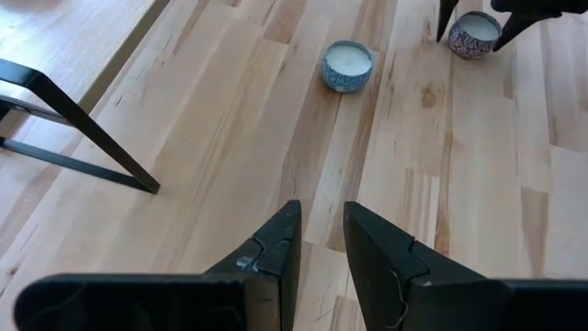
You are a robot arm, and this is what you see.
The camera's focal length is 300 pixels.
Find the depth of pixel 14,152. Use centimetres. Round it.
=> 32 cm
distance camera pixel 113,118
Use centimetres. Round it.
=> 34 cm
How far does pixel 274,18 sit from pixel 386,192 in centimetres? Round it.
=> 29 cm
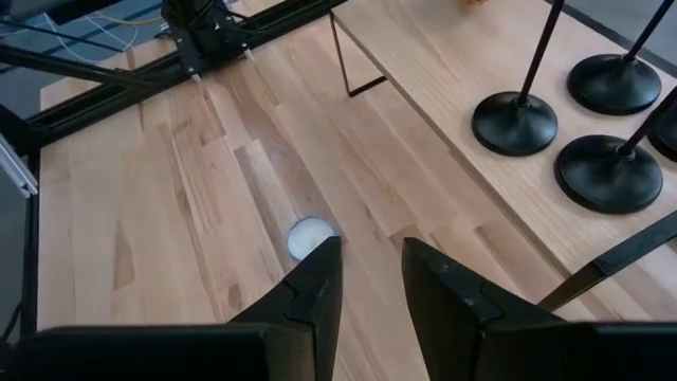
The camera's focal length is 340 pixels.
Find the depth of pixel 217,293. Use centimetres. Round it.
=> 42 cm
distance camera pixel 288,164
Use centimetres. Round it.
=> 51 cm
How far does pixel 389,123 sit from pixel 507,77 in centimetres? Round it.
=> 21 cm
